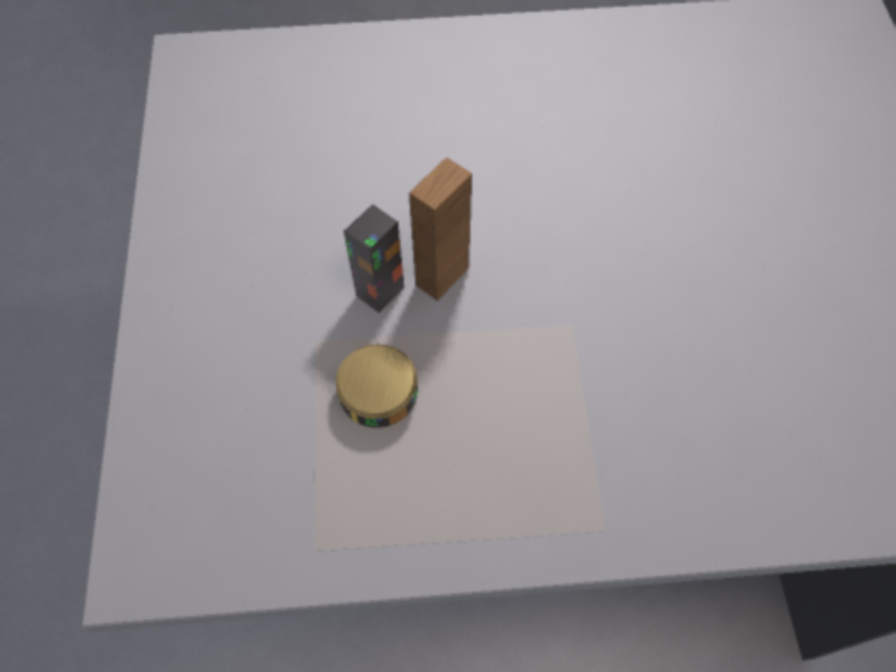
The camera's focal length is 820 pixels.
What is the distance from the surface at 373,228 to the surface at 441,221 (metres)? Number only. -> 0.070
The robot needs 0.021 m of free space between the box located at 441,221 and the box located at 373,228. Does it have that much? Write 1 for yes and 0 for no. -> 0
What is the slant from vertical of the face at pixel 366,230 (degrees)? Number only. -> 90
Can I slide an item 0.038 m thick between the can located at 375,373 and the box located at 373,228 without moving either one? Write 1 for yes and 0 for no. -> 1
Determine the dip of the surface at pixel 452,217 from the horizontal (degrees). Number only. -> 90
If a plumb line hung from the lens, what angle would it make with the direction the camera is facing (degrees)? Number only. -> 28
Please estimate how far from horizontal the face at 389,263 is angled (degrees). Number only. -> 90
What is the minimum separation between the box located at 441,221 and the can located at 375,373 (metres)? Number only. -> 0.087
